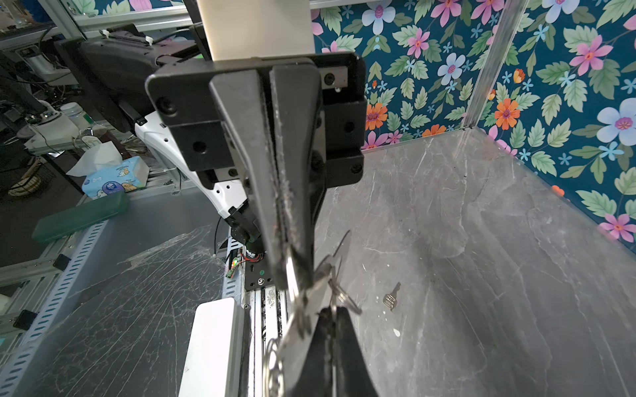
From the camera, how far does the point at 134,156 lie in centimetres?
71.4

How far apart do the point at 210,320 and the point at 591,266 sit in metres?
0.732

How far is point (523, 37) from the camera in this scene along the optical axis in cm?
61.2

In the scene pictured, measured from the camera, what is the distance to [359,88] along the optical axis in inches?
4.92

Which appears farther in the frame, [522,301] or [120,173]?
[120,173]

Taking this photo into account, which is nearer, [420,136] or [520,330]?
[520,330]

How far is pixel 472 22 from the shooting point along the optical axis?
24.56 inches

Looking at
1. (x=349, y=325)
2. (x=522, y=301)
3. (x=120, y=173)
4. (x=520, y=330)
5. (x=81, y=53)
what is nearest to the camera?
(x=349, y=325)

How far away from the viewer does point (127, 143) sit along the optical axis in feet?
2.275

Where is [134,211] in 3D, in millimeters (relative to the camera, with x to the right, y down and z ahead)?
(-558, 53, 625)

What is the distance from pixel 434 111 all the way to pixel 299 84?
32.41 inches

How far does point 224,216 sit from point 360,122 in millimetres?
361

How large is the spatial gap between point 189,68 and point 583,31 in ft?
2.556

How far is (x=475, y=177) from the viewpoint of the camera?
633 millimetres

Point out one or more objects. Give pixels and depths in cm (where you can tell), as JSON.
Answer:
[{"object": "keyring", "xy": [344, 298]}, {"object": "loose key", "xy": [391, 299], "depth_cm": 43.5}]

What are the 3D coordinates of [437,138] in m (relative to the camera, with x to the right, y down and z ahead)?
(0.354, -0.169, 0.762)

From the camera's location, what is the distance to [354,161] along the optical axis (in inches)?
5.38

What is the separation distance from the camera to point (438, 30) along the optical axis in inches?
24.42
